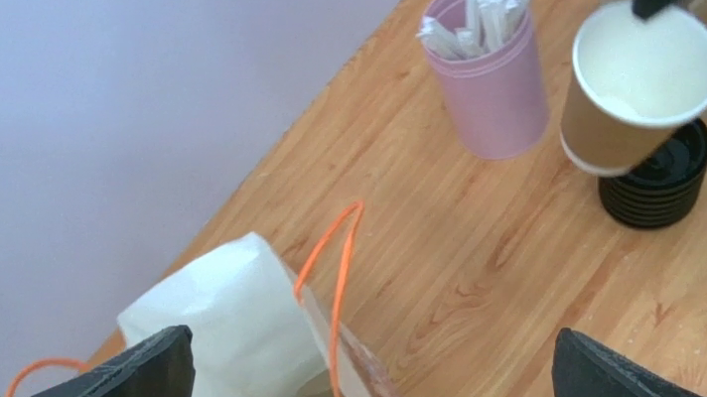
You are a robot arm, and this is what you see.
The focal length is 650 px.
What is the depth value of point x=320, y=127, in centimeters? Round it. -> The depth is 83 centimeters.
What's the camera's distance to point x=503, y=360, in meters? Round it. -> Roughly 0.59 meters.
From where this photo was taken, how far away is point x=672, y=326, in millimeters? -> I'd estimate 553 millimeters.
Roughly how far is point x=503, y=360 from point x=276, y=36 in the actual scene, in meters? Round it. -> That's roughly 0.45 meters.
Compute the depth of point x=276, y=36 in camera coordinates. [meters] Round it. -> The camera is 0.78 meters from point x=276, y=36.
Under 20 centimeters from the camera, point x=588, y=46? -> No.
